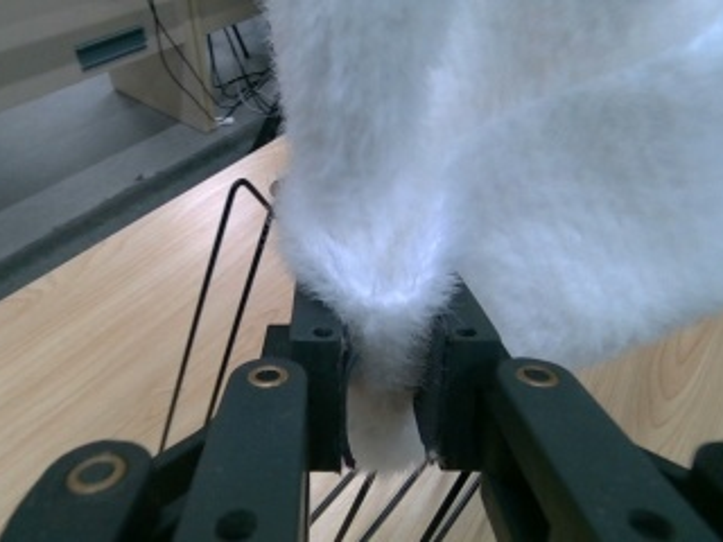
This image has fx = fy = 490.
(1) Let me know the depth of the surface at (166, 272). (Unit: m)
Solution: The camera is 0.424 meters from the surface at (166, 272).
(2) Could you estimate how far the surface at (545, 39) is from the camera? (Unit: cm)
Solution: Roughly 10.6 centimeters.
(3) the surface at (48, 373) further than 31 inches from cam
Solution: no
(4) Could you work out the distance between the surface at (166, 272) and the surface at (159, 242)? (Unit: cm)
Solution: Estimated: 4.2 centimeters.
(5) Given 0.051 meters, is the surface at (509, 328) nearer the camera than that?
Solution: no
